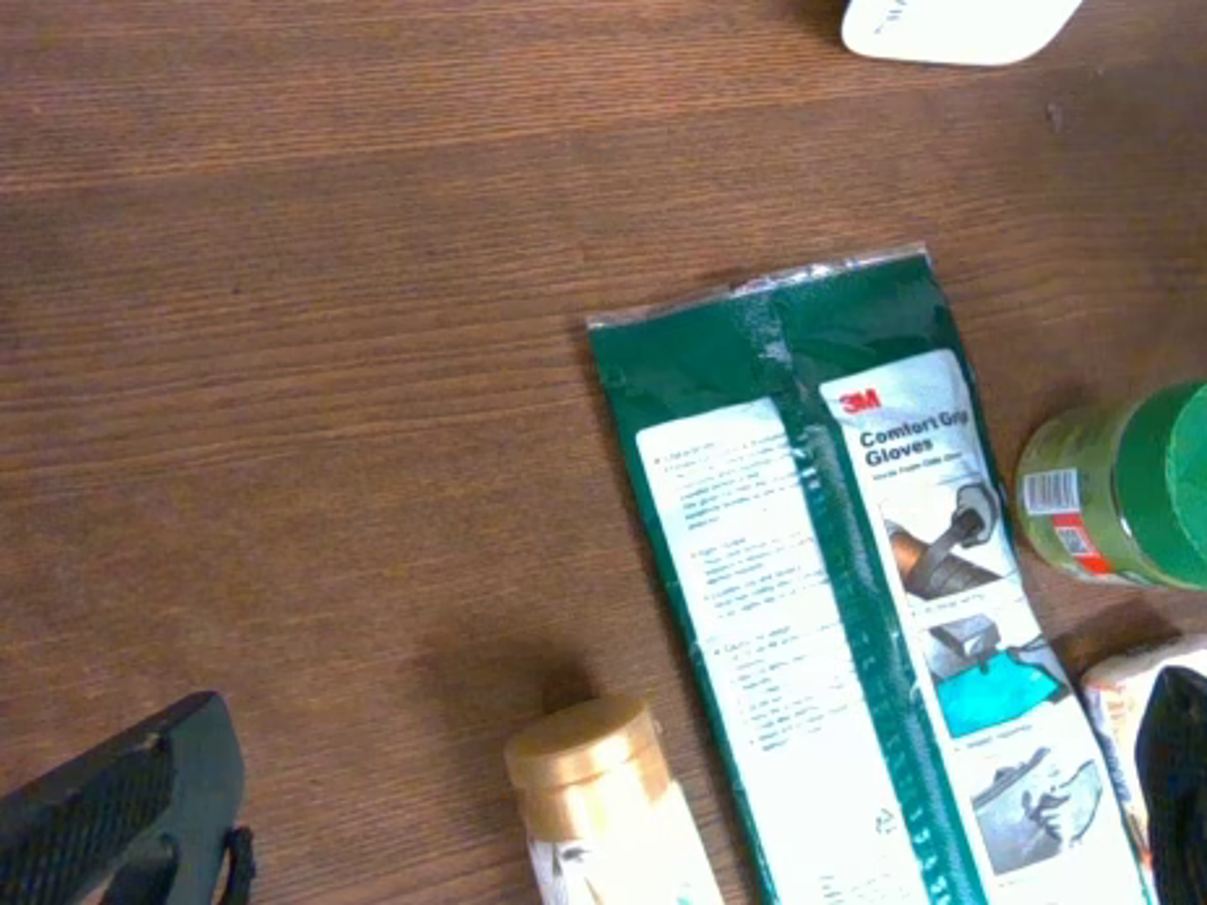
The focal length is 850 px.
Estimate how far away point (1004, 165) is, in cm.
35.2
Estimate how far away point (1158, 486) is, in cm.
24.9
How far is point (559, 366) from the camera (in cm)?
31.0
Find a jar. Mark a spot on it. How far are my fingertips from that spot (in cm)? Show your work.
Where the fingertips would meet: at (660, 736), depth: about 9.5 cm
Jar: at (619, 854), depth: about 24.6 cm
Forward = object depth - fingertip depth = 24.6 - 9.5 = 15.1 cm
Right of the fingertips: about -1.4 cm
Down from the fingertips: about 8.8 cm
Straight-line distance = sqrt(forward^2 + right^2 + down^2) = sqrt(15.1^2 + (-1.4)^2 + 8.8^2) = 17.5 cm
